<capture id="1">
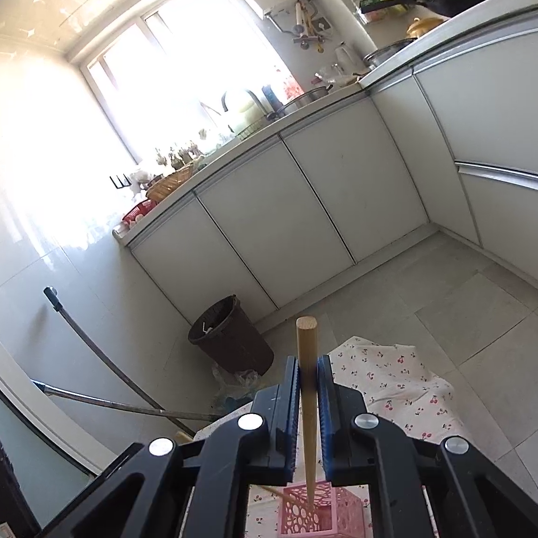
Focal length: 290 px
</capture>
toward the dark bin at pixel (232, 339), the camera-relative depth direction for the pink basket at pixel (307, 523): farther
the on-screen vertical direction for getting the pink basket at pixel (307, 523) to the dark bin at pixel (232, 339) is up
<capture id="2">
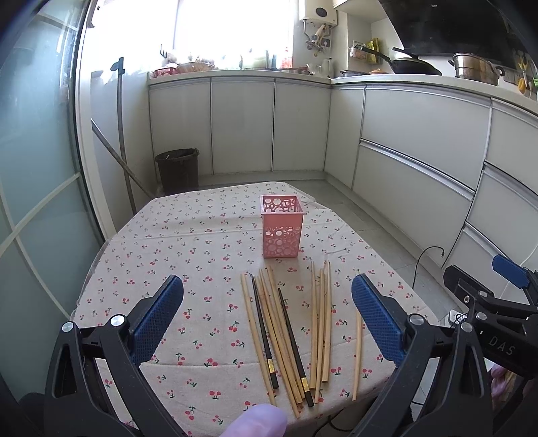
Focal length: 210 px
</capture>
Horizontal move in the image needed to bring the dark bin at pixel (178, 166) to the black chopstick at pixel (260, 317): right.
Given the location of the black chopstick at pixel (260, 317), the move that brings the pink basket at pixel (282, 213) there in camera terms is 0.035 m left, 0.153 m down and 0.066 m back.
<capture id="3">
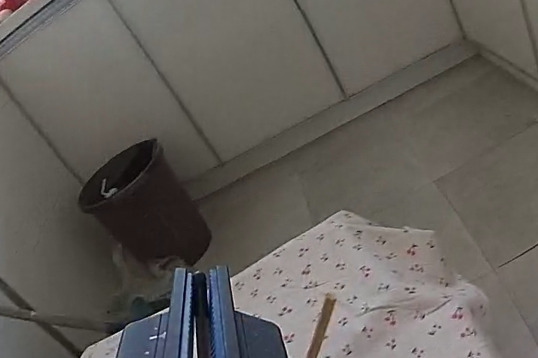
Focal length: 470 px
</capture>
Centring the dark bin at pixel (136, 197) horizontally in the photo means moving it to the right.
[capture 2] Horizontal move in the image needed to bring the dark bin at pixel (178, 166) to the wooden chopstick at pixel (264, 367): right.
